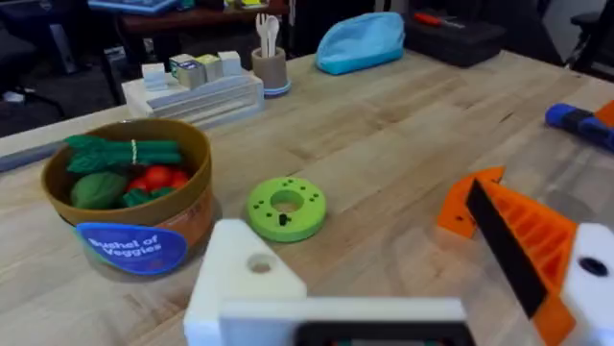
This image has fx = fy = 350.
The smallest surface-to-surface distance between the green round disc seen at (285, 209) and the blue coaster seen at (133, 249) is 68 mm.
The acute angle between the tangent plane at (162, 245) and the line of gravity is 7 deg.
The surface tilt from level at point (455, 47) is 86 deg.
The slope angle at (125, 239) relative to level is 83 deg.
